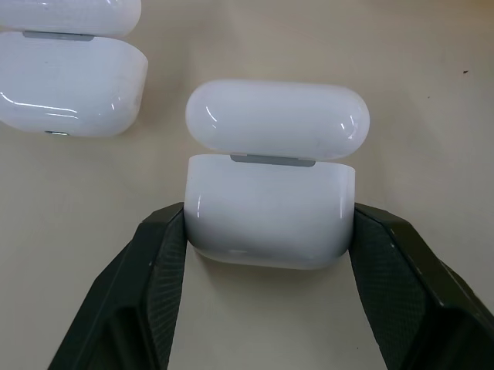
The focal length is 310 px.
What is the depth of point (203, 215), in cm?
8.6
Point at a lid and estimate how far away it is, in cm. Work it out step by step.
Position in the image: (302, 121)
Endpoints: (187, 113), (368, 125)
Span in the image = sqrt((368 - 187)**2 + (125 - 113)**2) = 181 px
Actual span ~ 4.7 cm
Depth = focal length * actual span / span in the image = 310 * 4.7 / 181 = 8.0 cm
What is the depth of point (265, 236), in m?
0.08
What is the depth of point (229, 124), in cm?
7.7
